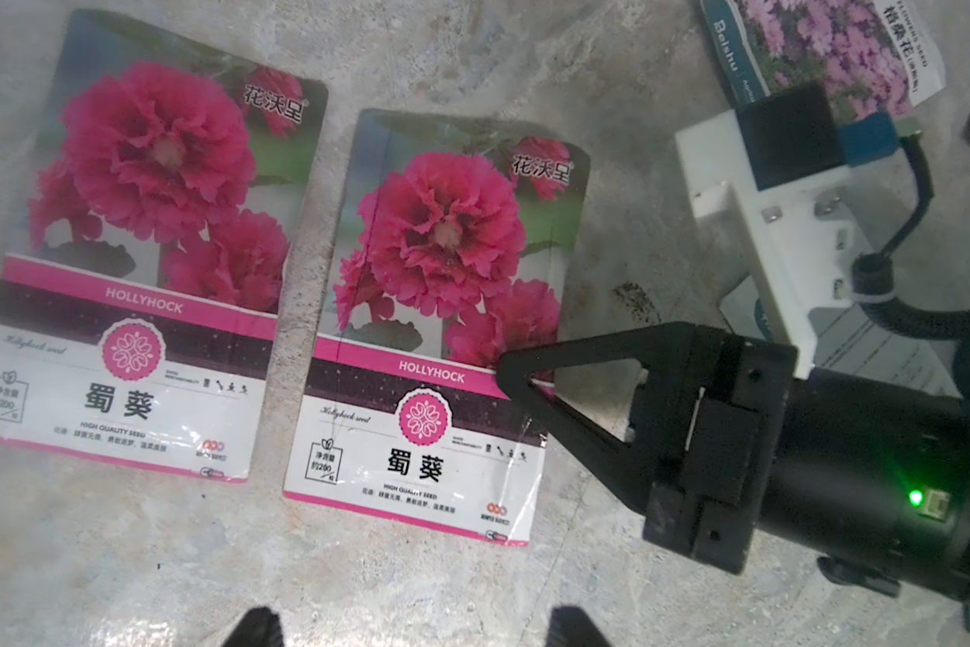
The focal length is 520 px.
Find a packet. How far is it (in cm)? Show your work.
Position in the image: (129, 326)
Opposite edges: (100, 459), (189, 40)
Apparent span = √((189 - 100)² + (459 - 40)²) = 428 px
Actual span ≈ 17.6 cm
Depth = focal length × actual span / apparent span = 520 × 17.6 / 428 = 21.4 cm
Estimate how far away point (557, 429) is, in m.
0.221
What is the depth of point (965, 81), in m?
0.348
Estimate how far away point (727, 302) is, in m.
0.289
